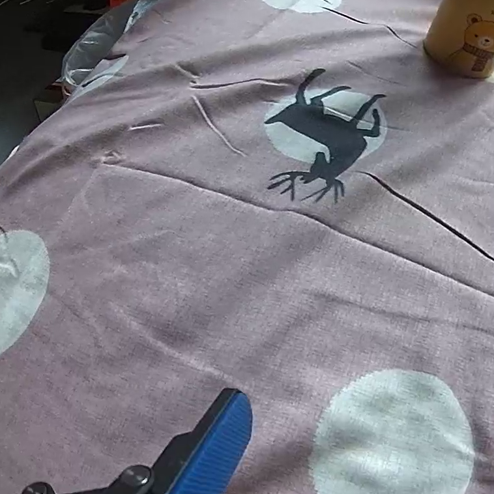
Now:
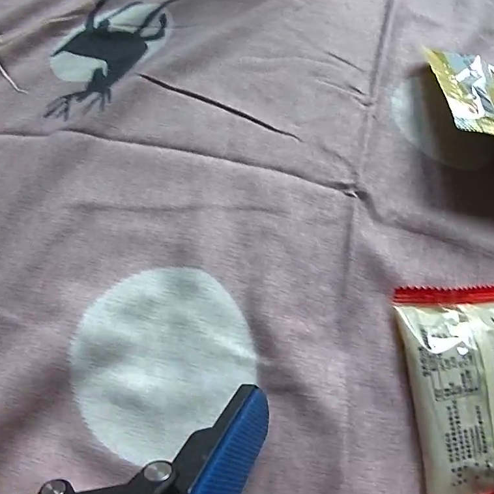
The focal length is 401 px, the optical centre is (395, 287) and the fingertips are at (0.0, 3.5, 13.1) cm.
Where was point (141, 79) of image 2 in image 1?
[371, 179]
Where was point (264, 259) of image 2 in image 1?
[484, 373]
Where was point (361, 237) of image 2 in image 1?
out of view
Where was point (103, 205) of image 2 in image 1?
[344, 299]
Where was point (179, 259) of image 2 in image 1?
[417, 364]
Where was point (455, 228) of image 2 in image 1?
out of view
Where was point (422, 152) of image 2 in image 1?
out of view
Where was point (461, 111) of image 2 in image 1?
out of view
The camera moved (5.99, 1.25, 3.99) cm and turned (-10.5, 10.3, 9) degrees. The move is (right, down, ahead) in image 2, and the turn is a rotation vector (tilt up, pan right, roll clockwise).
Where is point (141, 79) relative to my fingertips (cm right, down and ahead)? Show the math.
Match in image 1: (371, 179)
Lens distortion: too large to triangulate
Depth: about 14.3 cm
Right of the camera: about -12.1 cm
Down from the camera: about -9.9 cm
Offset = (right, down, depth) - fingertips = (-12.1, -9.9, 14.3) - (0.0, 3.5, 13.1) = (-12.1, -13.4, 1.2) cm
Is that point where the fingertips would close? no
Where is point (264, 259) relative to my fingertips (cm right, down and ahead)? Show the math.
Match in image 1: (484, 373)
Lens distortion: small
With the camera's turn undone = (484, 373) rotated by (10.5, -10.3, -9) degrees = (416, 288)
Parallax in x = 416 - 264 = 152 px
Pixels from centre = 416 - 395 = 21 px
Depth = (focal length * move right - pixels from centre * move ahead) / parallax = (401 * 5.99 - 21 * 3.99) / 152 = (2401.99 - 83.79) / 152 = 2318.2 / 152 = 15.3 cm
Right of the camera: about -5.2 cm
Down from the camera: about -1.1 cm
Offset = (right, down, depth) - fingertips = (-5.2, -1.1, 15.3) - (0.0, 3.5, 13.1) = (-5.2, -4.6, 2.2) cm
Is that point where the fingertips would close? no
